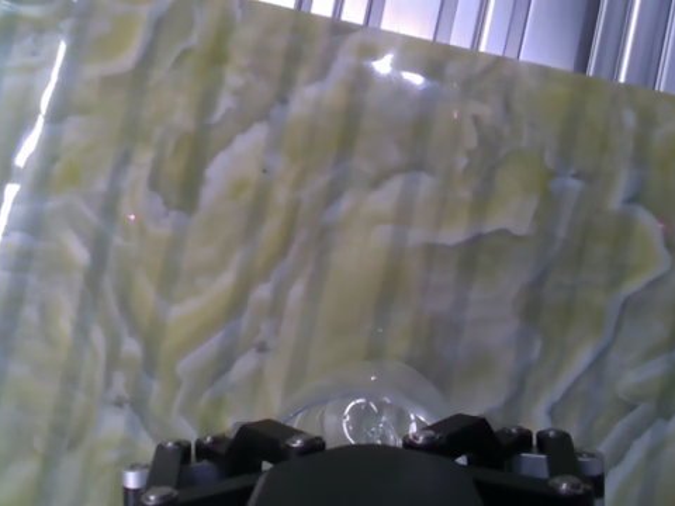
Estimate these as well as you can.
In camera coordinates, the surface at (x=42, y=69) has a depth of 36.3 cm.
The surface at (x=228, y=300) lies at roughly 35.3 cm from the camera.
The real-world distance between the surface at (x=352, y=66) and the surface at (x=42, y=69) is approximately 17.1 cm.
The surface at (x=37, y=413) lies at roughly 35.7 cm from the camera.
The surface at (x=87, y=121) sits 36.1 cm from the camera.
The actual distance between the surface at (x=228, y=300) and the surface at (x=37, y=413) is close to 11.9 cm.
